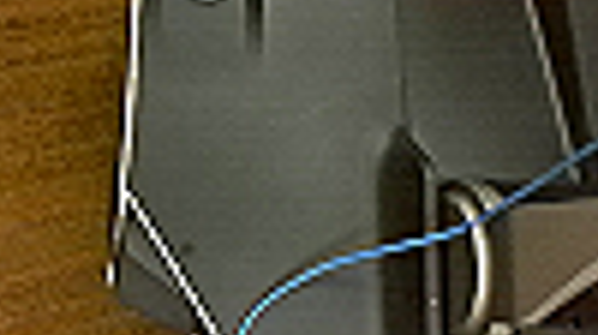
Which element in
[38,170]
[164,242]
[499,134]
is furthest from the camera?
[38,170]

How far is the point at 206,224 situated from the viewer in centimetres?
40.7

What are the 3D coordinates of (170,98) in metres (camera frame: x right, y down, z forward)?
(-0.098, -0.053, 0.426)

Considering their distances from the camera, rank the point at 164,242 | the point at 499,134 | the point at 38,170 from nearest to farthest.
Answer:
1. the point at 164,242
2. the point at 499,134
3. the point at 38,170

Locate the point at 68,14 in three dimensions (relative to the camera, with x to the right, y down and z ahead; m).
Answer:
(-0.293, -0.195, 0.715)

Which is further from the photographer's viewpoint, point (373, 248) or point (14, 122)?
point (14, 122)

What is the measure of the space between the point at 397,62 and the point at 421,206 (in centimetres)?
13.5

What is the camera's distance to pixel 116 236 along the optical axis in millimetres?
402

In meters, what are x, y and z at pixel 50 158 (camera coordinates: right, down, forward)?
(-0.305, -0.011, 0.692)

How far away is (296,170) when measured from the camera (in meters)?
0.428

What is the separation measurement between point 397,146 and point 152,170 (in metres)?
0.194

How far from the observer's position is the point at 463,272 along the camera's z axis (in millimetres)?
358

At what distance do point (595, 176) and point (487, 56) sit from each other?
0.526ft

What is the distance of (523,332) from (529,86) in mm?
282

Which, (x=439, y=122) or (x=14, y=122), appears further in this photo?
(x=14, y=122)

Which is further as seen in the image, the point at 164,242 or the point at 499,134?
the point at 499,134

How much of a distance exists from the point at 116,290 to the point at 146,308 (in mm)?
26

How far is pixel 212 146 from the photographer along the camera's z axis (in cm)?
42.3

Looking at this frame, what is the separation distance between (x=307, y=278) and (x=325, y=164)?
0.091 meters

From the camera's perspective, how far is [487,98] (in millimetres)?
510

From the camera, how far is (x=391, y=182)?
1.432ft

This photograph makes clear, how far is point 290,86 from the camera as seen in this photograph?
1.462 feet

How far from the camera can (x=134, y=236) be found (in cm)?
40.1
